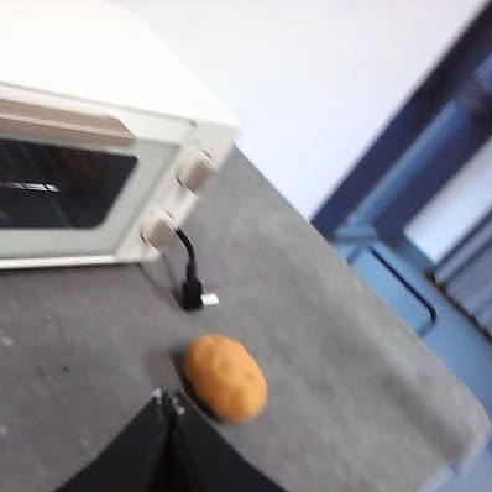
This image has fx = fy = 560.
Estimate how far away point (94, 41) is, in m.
0.474
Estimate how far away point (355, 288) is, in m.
0.897
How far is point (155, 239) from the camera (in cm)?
57.2
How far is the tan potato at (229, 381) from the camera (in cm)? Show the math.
Physical span: about 9.0 cm
Opposite edges: (195, 340), (256, 415)
Span in the image = sqrt((256 - 195)^2 + (415 - 340)^2) = 97 px
Distance from the camera = focal length * physical span / span in the image = 560 * 9.0 / 97 = 52.0 cm
